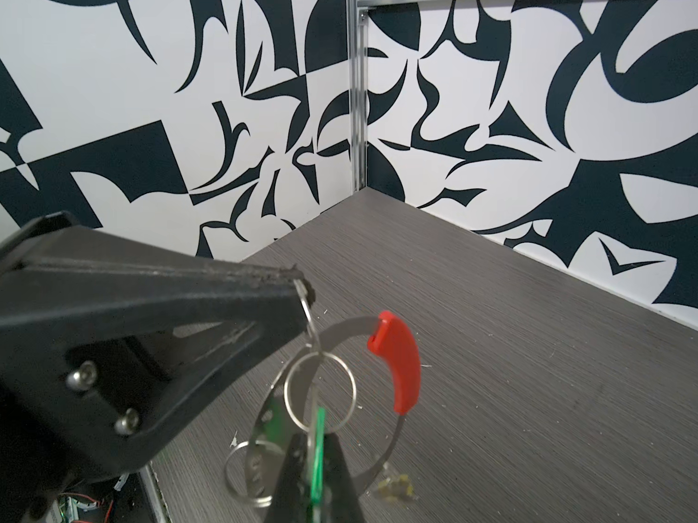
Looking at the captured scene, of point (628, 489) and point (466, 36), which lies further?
point (466, 36)

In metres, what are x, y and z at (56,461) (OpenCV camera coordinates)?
(-0.089, 0.057, 0.083)

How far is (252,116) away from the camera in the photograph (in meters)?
0.65

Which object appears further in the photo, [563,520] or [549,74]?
[549,74]

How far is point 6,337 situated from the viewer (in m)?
0.06

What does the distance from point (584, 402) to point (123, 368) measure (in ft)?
1.77

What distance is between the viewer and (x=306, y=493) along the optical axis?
2.71 inches

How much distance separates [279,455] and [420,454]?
13.42 inches

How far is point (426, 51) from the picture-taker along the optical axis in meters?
0.66

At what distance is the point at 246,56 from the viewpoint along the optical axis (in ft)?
1.95

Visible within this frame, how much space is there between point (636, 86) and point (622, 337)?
33.7 centimetres

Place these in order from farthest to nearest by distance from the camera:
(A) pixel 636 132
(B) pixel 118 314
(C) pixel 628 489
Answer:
(A) pixel 636 132, (C) pixel 628 489, (B) pixel 118 314

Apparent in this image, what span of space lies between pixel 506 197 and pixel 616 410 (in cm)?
38.7

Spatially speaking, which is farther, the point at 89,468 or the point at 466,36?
the point at 466,36

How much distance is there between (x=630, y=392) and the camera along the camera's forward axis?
457 millimetres

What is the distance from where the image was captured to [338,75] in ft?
2.50

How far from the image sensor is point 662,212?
0.53 metres

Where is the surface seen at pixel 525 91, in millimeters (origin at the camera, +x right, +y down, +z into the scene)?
(295, -271, 580)

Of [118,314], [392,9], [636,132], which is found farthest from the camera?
[392,9]

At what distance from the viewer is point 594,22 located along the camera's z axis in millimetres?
487

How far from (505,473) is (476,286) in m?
0.30

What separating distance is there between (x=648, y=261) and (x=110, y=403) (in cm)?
72.7

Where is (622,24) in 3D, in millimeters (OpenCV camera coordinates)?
(359, -294, 471)
